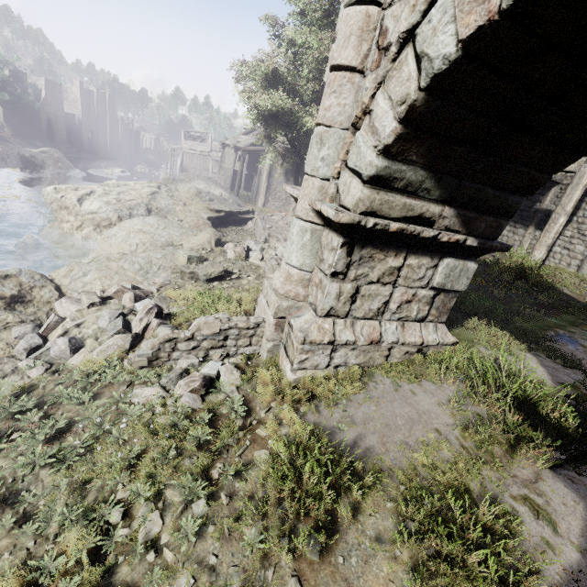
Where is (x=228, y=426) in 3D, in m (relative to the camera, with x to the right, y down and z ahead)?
(-0.83, 1.72, 3.78)

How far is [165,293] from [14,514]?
485 cm

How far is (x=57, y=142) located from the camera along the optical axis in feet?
176

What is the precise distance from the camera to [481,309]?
23.4ft

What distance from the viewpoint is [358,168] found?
3502 millimetres

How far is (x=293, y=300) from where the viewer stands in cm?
469

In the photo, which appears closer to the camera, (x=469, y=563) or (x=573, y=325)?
(x=469, y=563)

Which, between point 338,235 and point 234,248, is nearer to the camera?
point 338,235

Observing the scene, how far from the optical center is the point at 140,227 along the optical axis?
12422 millimetres

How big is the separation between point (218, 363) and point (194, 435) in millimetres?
1240

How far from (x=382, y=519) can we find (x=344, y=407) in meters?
1.34

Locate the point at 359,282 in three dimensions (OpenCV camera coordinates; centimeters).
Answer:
(95, -15, 425)

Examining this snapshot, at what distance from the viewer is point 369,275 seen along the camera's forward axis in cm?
424

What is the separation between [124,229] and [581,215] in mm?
18006

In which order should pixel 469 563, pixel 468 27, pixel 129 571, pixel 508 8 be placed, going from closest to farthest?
1. pixel 508 8
2. pixel 468 27
3. pixel 469 563
4. pixel 129 571

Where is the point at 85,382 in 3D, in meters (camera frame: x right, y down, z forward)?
(-3.22, 1.39, 4.55)

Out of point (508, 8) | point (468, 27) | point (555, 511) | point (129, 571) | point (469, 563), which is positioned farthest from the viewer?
point (555, 511)

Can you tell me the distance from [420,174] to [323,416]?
326cm

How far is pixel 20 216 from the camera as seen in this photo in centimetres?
1712

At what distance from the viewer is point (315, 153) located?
13.2ft

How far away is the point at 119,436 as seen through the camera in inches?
143

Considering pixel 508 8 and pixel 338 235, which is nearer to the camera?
pixel 508 8

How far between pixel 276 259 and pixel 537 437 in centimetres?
672
